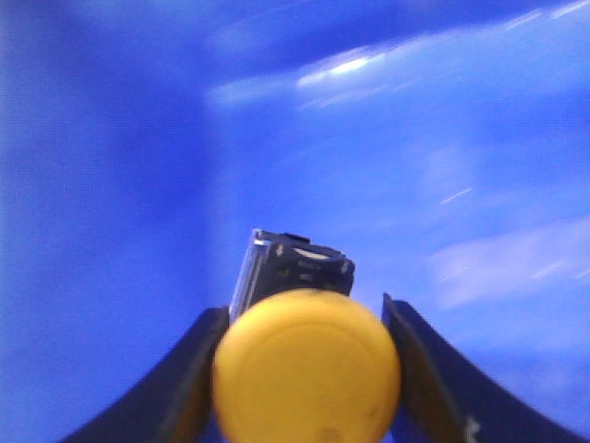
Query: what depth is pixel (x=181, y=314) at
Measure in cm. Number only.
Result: 31.4
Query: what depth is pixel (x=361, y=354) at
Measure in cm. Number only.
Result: 10.1
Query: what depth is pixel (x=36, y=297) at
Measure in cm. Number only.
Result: 23.4
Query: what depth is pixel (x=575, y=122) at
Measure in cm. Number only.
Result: 25.8
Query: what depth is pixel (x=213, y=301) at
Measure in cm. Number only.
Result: 34.1
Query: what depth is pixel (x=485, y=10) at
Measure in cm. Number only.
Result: 27.4
